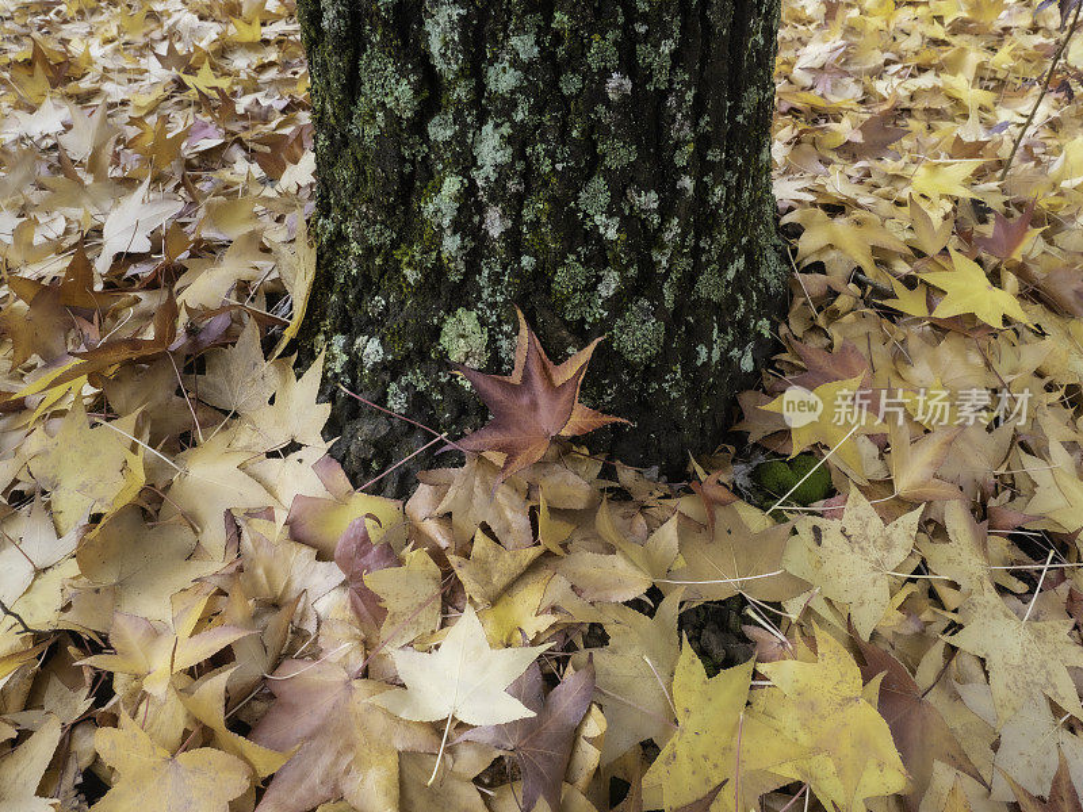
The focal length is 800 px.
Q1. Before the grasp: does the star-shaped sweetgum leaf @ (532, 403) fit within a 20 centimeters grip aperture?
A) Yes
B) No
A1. A)

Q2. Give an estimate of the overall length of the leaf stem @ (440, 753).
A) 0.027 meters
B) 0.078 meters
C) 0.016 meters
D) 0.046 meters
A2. D)

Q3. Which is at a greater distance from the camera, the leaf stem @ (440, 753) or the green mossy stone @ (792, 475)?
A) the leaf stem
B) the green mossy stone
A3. B)

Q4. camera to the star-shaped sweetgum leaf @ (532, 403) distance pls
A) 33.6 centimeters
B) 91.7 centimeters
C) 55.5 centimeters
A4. C)

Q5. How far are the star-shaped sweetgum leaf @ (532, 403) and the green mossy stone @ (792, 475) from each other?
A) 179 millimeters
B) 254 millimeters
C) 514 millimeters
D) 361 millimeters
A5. B)

